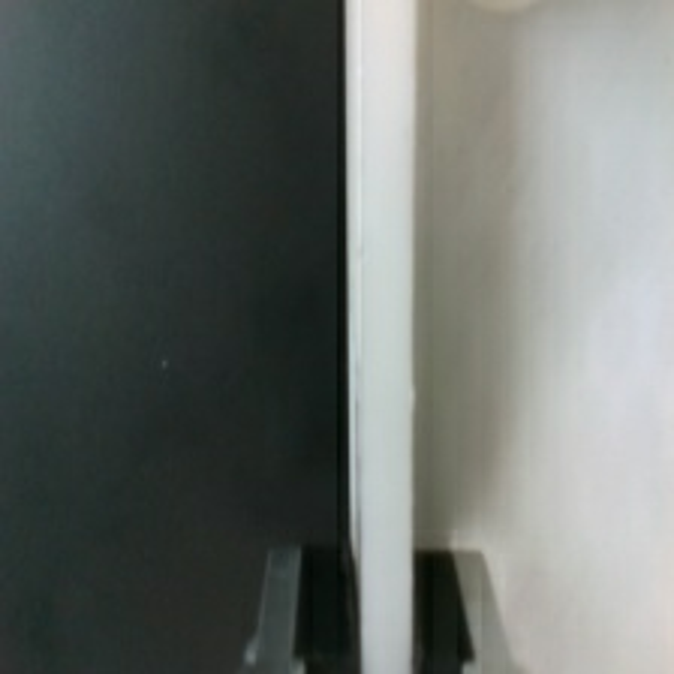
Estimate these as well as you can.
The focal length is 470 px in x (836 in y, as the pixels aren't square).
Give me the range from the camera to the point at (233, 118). 8.9 cm
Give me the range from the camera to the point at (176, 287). 9.3 cm
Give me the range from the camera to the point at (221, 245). 9.2 cm
